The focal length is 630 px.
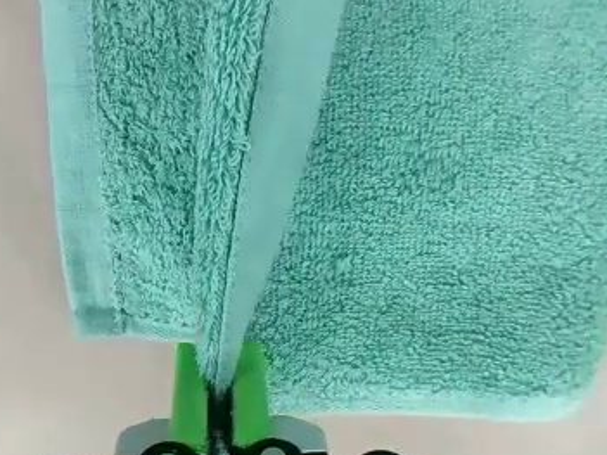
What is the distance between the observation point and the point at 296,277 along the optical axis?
0.17 metres

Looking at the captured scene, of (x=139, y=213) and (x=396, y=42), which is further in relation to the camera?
(x=139, y=213)

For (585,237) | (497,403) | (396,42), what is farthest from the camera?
(497,403)

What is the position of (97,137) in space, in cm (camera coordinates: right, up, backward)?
(-5.7, 2.5, -16.8)

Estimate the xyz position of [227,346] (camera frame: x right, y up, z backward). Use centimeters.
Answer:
(-1.7, -2.7, -14.0)

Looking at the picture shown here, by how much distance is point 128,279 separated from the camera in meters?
0.19

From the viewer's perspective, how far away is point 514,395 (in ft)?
0.62

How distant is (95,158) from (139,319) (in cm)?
5.4

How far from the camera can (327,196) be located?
0.541 feet

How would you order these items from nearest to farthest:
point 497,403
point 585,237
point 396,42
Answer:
point 396,42, point 585,237, point 497,403

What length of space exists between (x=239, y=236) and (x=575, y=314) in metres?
0.11

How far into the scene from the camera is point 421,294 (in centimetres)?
17.6

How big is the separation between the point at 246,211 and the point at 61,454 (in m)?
0.15

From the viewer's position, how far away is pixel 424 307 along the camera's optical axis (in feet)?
0.58

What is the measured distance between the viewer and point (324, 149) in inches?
6.28

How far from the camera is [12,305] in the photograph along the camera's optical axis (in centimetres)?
19.7

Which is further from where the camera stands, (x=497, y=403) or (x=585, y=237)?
(x=497, y=403)

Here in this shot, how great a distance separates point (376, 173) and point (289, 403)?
0.08 meters

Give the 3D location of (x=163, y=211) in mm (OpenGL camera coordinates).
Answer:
(-40, 4, -175)

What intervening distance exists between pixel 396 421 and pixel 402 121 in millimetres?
101

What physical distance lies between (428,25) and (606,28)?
51mm

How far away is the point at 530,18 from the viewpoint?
14.7cm

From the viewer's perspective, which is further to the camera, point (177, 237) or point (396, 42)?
point (177, 237)
